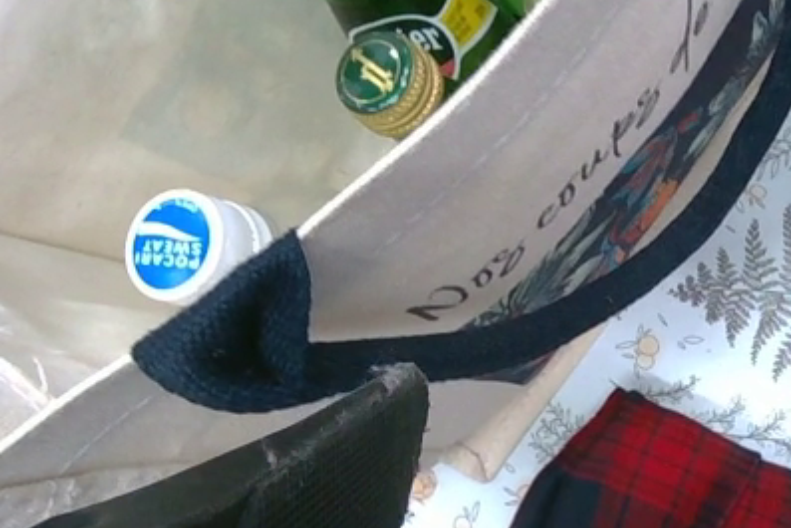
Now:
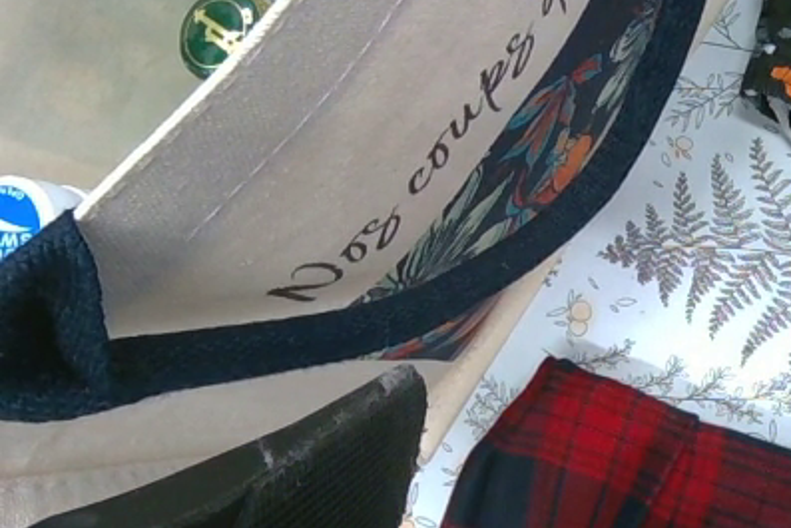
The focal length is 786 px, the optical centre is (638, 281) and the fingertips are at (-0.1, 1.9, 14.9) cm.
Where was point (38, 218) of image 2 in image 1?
[209, 229]
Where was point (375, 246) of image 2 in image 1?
[499, 273]
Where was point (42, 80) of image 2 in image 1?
[183, 99]
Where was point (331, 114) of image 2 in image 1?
[502, 155]
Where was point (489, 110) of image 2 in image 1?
[612, 155]
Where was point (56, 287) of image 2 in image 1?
[273, 295]
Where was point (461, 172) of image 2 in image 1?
[578, 210]
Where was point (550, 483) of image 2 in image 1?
[615, 509]
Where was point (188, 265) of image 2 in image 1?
[360, 282]
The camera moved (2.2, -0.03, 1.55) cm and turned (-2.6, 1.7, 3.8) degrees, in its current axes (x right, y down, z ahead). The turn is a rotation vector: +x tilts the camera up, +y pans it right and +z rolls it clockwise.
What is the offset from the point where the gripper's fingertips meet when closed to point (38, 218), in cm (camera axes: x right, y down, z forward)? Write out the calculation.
Same point in image 1: (209, 229)
Lens distortion: small
With the camera's turn undone = (209, 229) rotated by (2.6, -1.7, -3.8) degrees = (173, 222)
Shift in x = 173 - 38 = 135 px
Pixels from centre = 173 - 638 = -465 px
Depth = (focal length × move right - pixels from centre × move ahead) / shift = (786 × 2.2 - (-465) × 1.55) / 135 = (1729.2 - (-720.75)) / 135 = 2449.95 / 135 = 18.1 cm
Right of the camera ≈ -14.0 cm
Down from the camera ≈ -1.5 cm
Offset = (right, down, depth) - fingertips = (-14.0, -1.5, 18.1) - (-0.1, 1.9, 14.9) = (-13.9, -3.4, 3.2) cm
Between the fingers? no
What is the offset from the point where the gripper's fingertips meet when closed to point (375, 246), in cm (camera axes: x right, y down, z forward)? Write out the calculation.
Same point in image 1: (499, 273)
Lens distortion: small
With the camera's turn undone = (499, 273) rotated by (2.6, -1.7, -3.8) degrees = (473, 247)
Shift in x = 473 - 375 = 98 px
Pixels from centre = 473 - 638 = -165 px
Depth = (focal length × move right - pixels from centre × move ahead) / shift = (786 × 2.2 - (-165) × 1.55) / 98 = (1729.2 - (-255.75)) / 98 = 1984.95 / 98 = 20.3 cm
Right of the camera = (x - centre x) × depth / focal length = (375 - 638) × 20.3 / 786 = -6.8 cm
Down from the camera = (y - centre y) × depth / focal length = (246 - 281) × 20.3 / 786 = -0.9 cm
Offset = (right, down, depth) - fingertips = (-6.8, -0.9, 20.3) - (-0.1, 1.9, 14.9) = (-6.7, -2.8, 5.4) cm
Between the fingers? no
